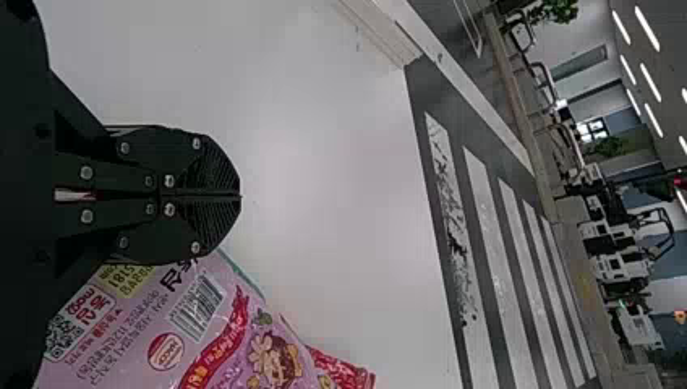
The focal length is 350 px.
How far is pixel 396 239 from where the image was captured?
43.3 centimetres

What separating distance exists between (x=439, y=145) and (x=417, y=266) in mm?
2555

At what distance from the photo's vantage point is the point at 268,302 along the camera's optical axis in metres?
0.265

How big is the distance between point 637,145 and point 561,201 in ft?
30.303

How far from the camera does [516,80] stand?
269.00 inches

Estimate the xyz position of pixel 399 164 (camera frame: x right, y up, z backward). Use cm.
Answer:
(7.2, 4.1, -50.5)

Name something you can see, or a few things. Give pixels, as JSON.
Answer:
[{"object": "pink bag", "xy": [219, 324]}]

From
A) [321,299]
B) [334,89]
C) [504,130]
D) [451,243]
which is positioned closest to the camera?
[321,299]

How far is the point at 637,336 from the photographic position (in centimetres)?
673.6

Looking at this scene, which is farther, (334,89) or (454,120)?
(454,120)

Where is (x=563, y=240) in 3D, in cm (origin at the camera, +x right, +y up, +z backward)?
(358.7, -80.0, -586.2)

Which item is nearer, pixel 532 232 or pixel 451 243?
pixel 451 243

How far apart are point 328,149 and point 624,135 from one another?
15.430 m

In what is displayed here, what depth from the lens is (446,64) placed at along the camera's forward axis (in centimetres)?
385.9

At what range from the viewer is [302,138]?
358 millimetres

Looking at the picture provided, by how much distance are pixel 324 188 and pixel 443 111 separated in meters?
3.095

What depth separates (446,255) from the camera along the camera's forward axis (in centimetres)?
231.1

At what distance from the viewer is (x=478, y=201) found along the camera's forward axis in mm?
3173
